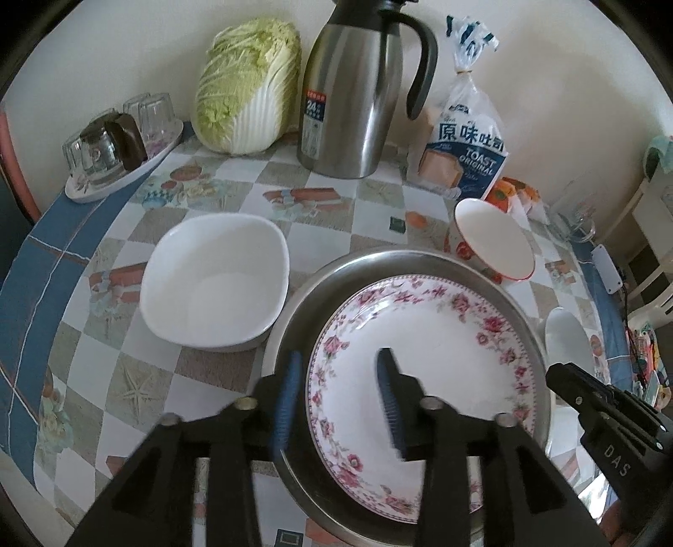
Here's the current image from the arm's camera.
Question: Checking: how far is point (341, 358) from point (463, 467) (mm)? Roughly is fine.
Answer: approx. 124 millimeters

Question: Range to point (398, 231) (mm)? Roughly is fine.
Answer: approx. 292 millimeters

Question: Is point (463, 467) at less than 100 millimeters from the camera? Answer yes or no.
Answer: yes

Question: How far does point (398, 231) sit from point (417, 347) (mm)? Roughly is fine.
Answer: approx. 153 millimeters

